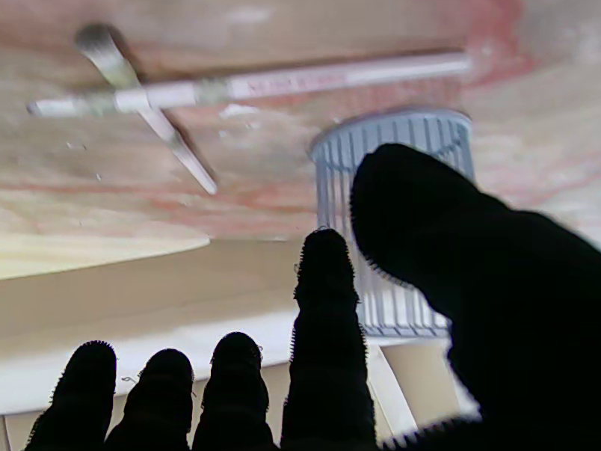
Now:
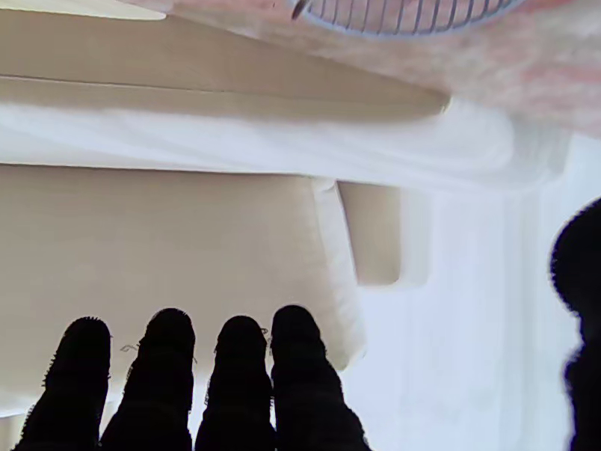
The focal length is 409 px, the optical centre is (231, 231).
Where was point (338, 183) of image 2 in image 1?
[383, 345]
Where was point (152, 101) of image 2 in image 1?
[211, 314]
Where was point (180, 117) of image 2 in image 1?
[236, 321]
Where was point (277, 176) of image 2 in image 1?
hidden
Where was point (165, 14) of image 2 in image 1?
[210, 239]
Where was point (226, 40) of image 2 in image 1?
[262, 246]
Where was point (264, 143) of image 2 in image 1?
hidden
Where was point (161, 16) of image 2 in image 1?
[207, 241]
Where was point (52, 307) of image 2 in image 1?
out of view
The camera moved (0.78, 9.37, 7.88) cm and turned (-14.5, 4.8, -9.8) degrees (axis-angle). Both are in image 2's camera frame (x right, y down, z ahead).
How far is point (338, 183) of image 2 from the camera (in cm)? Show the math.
Same point in image 1: (383, 345)
Lens distortion: small
Corrected for the turn = (383, 345) rotated by (14.5, -4.8, 9.8) degrees = (328, 257)
Disparity in y = 257 - 183 = 74 px
Pixels from centre = 257 - 231 = 26 px
Depth = (focal length * move down - pixels from centre * move ahead) / disparity = (409 * 9.37 - 26 * 7.88) / 74 = (3832.33 - 204.88) / 74 = 3627.45 / 74 = 49.0 cm
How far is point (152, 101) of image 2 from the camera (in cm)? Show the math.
Same point in image 1: (211, 314)
Lens distortion: small
Corrected for the turn = (211, 314) rotated by (14.5, -4.8, 9.8) degrees = (172, 203)
Disparity in y = 203 - 101 = 102 px
Pixels from centre = 203 - 231 = -28 px
Depth = (focal length * move down - pixels from centre * move ahead) / disparity = (409 * 9.37 - (-28) * 7.88) / 102 = (3832.33 - (-220.64)) / 102 = 4052.97 / 102 = 39.7 cm
